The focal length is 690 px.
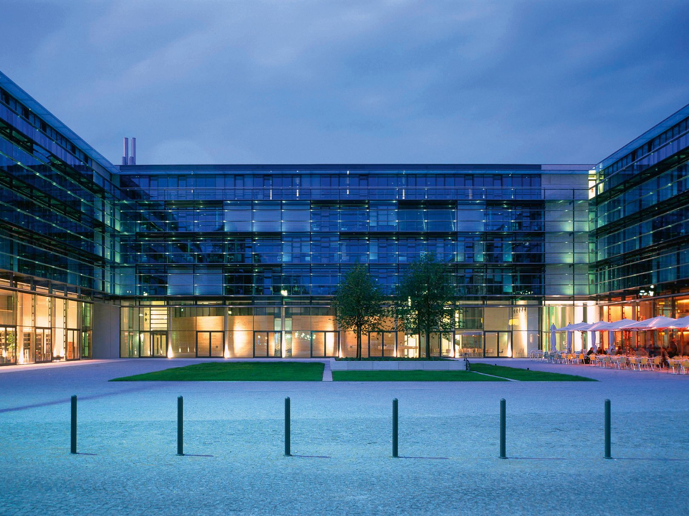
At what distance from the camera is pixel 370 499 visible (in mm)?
7804

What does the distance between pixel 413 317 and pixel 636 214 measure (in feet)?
63.4

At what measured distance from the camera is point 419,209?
57.2 m

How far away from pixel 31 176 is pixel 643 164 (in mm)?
40734

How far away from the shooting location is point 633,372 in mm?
32945

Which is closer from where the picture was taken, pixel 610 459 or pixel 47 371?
pixel 610 459

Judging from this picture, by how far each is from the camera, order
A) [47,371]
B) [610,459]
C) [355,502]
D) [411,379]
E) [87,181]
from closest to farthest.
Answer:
[355,502], [610,459], [411,379], [47,371], [87,181]

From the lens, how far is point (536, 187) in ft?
187

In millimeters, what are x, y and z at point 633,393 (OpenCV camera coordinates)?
(8553, 4015, 20373)

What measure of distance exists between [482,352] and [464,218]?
1106 cm

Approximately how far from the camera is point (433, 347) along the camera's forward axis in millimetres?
55446

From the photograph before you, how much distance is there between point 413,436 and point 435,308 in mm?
29566

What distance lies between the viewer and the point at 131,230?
57.5 m

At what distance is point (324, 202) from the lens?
188 ft

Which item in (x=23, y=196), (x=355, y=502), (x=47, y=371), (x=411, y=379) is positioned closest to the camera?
(x=355, y=502)

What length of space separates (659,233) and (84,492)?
45.6 metres

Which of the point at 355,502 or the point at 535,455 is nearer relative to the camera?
the point at 355,502

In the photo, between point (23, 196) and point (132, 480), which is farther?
point (23, 196)

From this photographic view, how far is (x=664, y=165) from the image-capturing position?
4565cm

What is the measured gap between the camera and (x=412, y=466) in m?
9.49

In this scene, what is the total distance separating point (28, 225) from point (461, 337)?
33.0 metres

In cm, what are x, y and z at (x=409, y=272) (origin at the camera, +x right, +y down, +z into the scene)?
(434, 99, 4607)

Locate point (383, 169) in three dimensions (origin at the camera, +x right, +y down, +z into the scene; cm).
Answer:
(322, -730, 5729)
